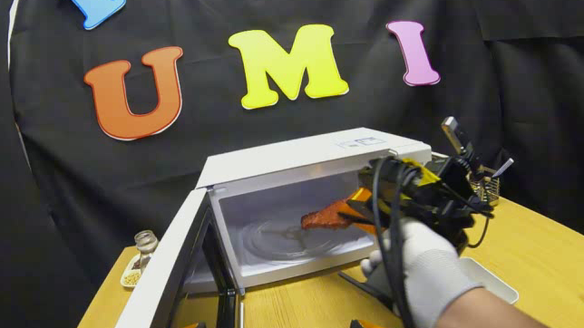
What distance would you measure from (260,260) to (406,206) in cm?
33.1

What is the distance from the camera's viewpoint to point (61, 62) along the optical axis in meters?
0.627

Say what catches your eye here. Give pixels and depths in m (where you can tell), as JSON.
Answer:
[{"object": "glass turntable", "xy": [273, 242]}, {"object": "small glass jar", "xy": [145, 242]}, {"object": "white microwave", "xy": [312, 159], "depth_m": 0.476}]

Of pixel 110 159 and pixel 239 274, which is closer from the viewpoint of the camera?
pixel 239 274

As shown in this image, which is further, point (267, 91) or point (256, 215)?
point (267, 91)

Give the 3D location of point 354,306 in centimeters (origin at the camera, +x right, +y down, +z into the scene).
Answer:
(10.3, 25.8, 40.7)

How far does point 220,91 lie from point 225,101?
0.037 meters

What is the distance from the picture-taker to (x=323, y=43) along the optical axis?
2.841ft

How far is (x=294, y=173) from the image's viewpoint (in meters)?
0.446

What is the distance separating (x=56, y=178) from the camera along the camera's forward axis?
2.166 feet

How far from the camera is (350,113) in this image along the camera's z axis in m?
0.911

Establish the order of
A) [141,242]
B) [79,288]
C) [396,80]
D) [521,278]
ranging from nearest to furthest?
[141,242]
[521,278]
[79,288]
[396,80]

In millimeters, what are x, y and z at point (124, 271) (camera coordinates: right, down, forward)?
(-401, 278, 562)

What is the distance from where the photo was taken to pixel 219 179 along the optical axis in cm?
43.1

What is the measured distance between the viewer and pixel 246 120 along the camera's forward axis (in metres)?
0.839

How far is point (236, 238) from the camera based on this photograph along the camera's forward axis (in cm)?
57.9

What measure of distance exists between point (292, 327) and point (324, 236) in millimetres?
227

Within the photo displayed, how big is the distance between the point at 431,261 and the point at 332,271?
0.326 meters
